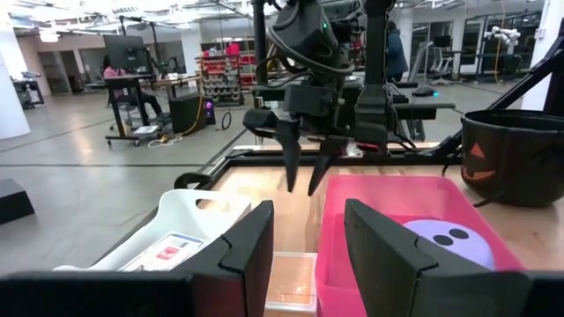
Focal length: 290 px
(1) does pixel (x=90, y=202) exceed 2 m in distance from the camera
Solution: Yes
(2) depth check: pixel (x=520, y=38) vs pixel (x=273, y=98), which is farther
Solution: Pixel (x=520, y=38)
(3) Need depth of pixel (x=477, y=15) from the camera.
Solution: 4.58 m
(4) What's the depth of pixel (x=32, y=208) in this frame?
Solution: 2.33 m
(5) I'd like the distance from the camera to pixel (x=362, y=262).
Solution: 0.09 m
